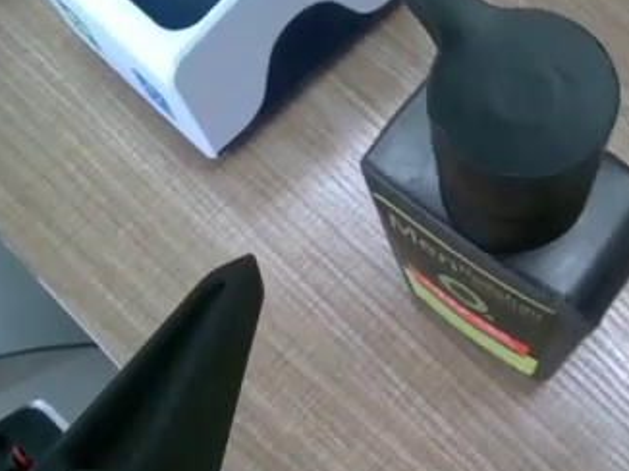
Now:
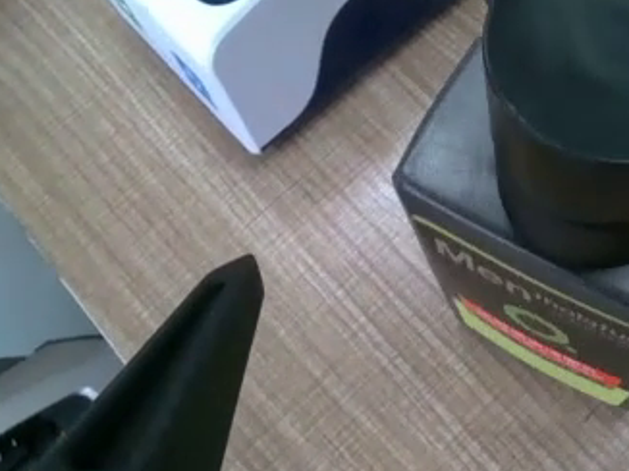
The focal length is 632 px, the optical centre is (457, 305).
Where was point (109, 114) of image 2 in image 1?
[72, 127]
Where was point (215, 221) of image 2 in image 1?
[178, 219]
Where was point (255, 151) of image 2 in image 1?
[212, 156]
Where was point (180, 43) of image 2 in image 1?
[140, 61]
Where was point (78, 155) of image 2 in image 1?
[45, 165]
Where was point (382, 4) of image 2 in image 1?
[320, 24]
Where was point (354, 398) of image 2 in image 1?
[313, 366]
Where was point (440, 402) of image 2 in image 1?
[389, 364]
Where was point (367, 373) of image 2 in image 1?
[324, 344]
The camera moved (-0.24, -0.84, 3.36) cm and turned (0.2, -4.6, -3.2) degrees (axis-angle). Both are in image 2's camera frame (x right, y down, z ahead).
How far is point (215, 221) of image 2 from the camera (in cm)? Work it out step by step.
Match in image 1: (178, 219)
Lens distortion: small
Corrected for the turn = (178, 219) rotated by (-0.2, 4.6, 3.2) degrees = (242, 210)
Shift in x = 242 - 215 = 27 px
Pixels from centre = 242 - 457 = -215 px
Depth = (focal length · move right - pixels from centre · move ahead) / shift = (632 · (-0.24) - (-215) · 3.36) / 27 = (-151.68 - (-722.4)) / 27 = 570.72 / 27 = 21.1 cm
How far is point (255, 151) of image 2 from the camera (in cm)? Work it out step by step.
Match in image 1: (212, 156)
Lens distortion: small
Corrected for the turn = (212, 156) rotated by (-0.2, 4.6, 3.2) degrees = (277, 151)
Shift in x = 277 - 255 = 22 px
Pixels from centre = 277 - 457 = -180 px
Depth = (focal length · move right - pixels from centre · move ahead) / shift = (632 · (-0.24) - (-180) · 3.36) / 22 = (-151.68 - (-604.8)) / 22 = 453.12 / 22 = 20.6 cm
